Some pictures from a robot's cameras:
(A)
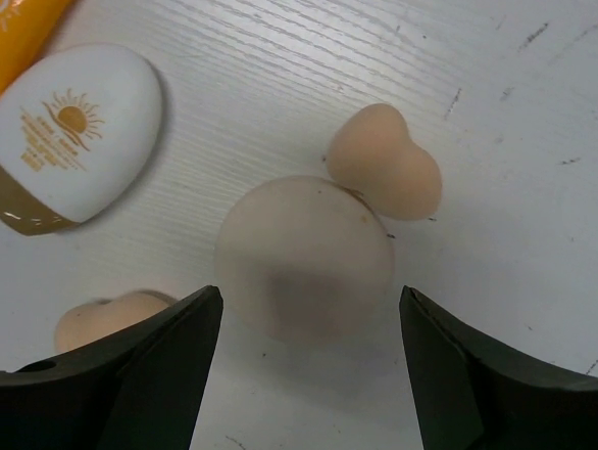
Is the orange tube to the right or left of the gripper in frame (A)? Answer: left
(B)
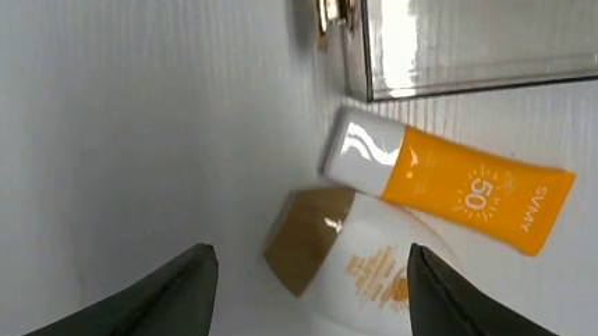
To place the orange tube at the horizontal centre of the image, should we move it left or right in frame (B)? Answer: left
